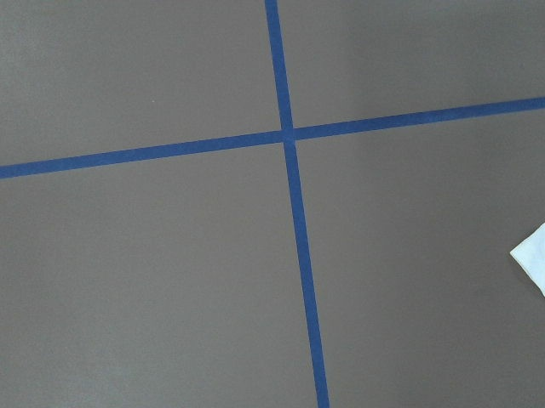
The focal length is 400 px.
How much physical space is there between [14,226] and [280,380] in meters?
0.257

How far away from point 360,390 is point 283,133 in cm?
23.0

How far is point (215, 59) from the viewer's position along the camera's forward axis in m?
0.325

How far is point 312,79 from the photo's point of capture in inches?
12.92

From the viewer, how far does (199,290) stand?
1.091 ft

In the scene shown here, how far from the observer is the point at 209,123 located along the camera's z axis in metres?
0.327

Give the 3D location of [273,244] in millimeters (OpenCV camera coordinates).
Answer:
(1, 32, 333)

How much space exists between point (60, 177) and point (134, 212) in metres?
0.067

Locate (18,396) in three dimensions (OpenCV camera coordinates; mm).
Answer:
(-216, 161, 333)

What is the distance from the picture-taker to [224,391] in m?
0.337

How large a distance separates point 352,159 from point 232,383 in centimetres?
21.6

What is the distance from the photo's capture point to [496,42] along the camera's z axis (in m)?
0.331

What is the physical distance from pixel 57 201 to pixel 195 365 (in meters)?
0.179

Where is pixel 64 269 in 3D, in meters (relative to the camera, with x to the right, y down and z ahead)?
(-0.173, 0.053, 0.329)

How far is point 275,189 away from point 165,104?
11.4 centimetres

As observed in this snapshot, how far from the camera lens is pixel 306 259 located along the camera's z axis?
334 mm

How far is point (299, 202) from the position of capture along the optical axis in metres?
0.332

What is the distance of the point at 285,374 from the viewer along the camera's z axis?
0.338 meters
